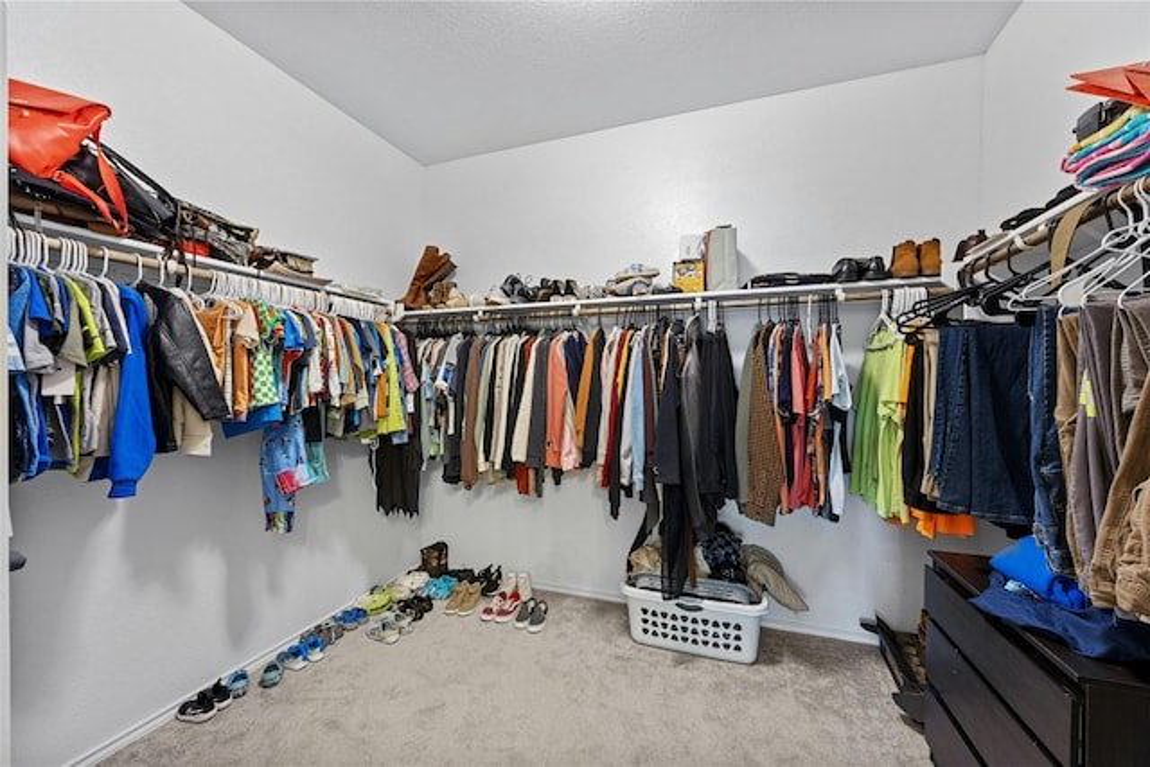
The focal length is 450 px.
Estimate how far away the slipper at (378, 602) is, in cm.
252.0
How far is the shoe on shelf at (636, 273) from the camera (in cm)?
234.7
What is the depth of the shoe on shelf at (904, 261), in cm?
190.2
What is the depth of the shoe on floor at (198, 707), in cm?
172.0
